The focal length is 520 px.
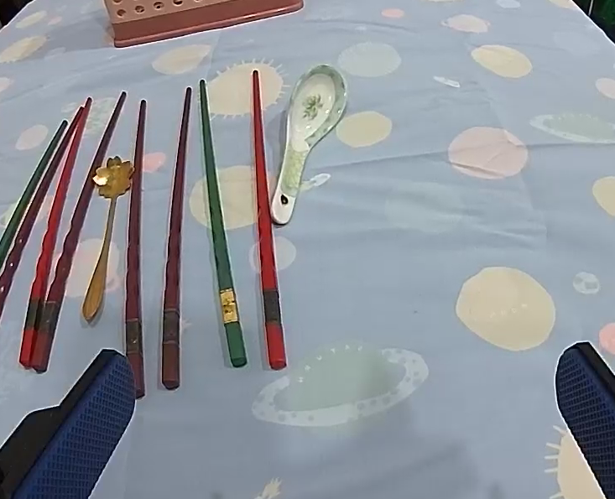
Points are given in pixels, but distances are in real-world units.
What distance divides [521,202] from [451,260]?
58 mm

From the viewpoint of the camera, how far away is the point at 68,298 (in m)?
0.26

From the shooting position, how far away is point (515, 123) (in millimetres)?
308

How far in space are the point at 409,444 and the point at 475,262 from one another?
0.322 feet

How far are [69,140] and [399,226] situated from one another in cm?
25.1

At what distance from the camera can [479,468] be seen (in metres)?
0.18

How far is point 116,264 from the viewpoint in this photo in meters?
0.27

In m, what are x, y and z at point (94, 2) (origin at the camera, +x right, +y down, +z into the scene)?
(-0.264, -0.291, 0.539)

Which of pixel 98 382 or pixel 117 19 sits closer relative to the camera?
pixel 98 382

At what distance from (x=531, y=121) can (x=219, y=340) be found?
0.24 meters

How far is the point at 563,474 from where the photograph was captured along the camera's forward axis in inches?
6.94

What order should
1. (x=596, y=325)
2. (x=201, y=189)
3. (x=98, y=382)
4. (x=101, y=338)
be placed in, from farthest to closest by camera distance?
(x=201, y=189), (x=101, y=338), (x=596, y=325), (x=98, y=382)

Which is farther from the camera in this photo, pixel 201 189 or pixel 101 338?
pixel 201 189

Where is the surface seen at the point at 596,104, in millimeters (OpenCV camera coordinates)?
(204, -101, 317)

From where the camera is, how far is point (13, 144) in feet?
1.19

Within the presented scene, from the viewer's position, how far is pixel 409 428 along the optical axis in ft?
0.66

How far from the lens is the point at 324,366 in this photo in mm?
224

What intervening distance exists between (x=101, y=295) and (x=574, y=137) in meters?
0.30

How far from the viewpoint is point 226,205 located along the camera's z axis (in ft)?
0.96

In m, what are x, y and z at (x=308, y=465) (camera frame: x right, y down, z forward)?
(-0.001, 0.087, 0.195)

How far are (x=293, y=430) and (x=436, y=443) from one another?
58mm

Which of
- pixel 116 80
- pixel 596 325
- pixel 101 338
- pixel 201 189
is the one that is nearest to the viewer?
pixel 596 325

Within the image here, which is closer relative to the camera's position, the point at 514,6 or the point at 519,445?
the point at 519,445
